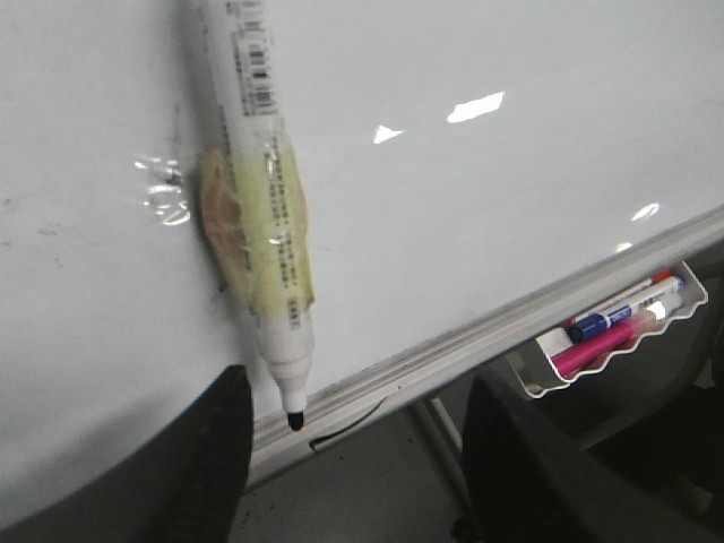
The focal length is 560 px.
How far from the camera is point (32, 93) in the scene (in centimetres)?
13.0

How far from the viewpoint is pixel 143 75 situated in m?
0.14

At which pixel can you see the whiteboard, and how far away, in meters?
(475,214), 0.215 meters

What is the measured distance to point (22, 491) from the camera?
0.477 feet

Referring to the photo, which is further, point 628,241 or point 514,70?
point 628,241

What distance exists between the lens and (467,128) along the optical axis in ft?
0.67

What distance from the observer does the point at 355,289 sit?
0.19m

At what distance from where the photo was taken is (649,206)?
28.0 cm

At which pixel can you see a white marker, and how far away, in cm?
[261,214], 14.3 cm

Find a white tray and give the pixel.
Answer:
[543,379]

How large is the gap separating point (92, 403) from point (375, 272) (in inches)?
3.70

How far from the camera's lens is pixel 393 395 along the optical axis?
20.5 cm

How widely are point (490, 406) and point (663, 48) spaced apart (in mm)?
232

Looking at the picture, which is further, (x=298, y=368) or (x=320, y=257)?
(x=320, y=257)

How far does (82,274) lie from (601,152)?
0.696ft

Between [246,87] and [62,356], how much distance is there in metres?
0.08

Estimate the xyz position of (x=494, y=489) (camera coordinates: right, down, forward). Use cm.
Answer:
(2.3, 4.1, 9.6)

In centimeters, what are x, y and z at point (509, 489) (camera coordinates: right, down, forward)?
(2.3, 3.8, 9.0)

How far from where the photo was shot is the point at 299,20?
0.16m

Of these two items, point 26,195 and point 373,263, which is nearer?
point 26,195
